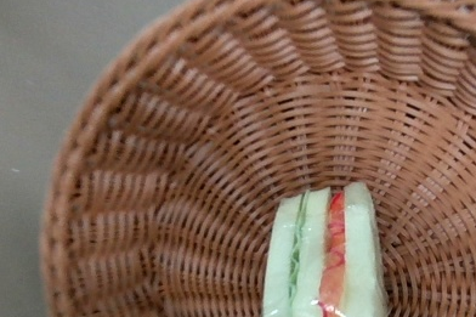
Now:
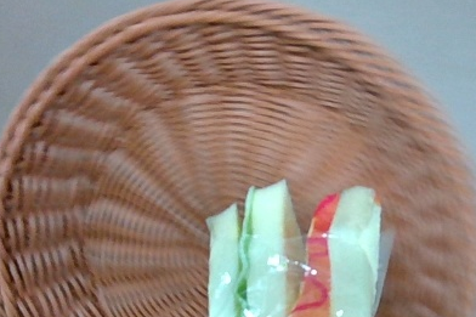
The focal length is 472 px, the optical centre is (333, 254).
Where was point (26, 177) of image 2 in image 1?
[97, 172]
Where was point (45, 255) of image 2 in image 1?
[111, 261]
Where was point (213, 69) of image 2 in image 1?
[331, 55]
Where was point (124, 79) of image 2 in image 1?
[223, 60]
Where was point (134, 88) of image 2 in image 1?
[233, 71]
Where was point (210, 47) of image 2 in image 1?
[335, 29]
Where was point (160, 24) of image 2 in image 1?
out of view
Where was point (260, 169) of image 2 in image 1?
[371, 182]
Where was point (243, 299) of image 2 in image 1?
moved
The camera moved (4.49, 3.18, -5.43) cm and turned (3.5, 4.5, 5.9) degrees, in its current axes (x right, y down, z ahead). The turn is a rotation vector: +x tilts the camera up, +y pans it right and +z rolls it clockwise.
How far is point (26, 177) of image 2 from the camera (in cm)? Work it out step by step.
Match in image 1: (97, 172)
Lens distortion: small
Corrected for the turn = (97, 172) rotated by (-3.5, -4.5, -5.9) degrees = (45, 226)
Parallax in y = 226 − 177 = 49 px
Pixels from centre = 226 − 254 = -28 px
Depth = (focal length × move down − pixels from centre × move ahead) ÷ parallax = (472 × 3.18 − (-28) × (-5.43)) ÷ 49 = (1500.96 − 152.04) ÷ 49 = 1348.92 ÷ 49 = 27.5 cm
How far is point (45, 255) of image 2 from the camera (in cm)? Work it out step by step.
Match in image 1: (111, 261)
Lens distortion: small
Corrected for the turn = (111, 261) rotated by (-3.5, -4.5, -5.9) degrees = (66, 317)
Parallax in y = 317 − 255 = 62 px
Pixels from centre = 317 − 254 = 63 px
Depth = (focal length × move down − pixels from centre × move ahead) ÷ parallax = (472 × 3.18 − 63 × (-5.43)) ÷ 62 = (1500.96 − (-342.09)) ÷ 62 = 1843.05 ÷ 62 = 29.7 cm
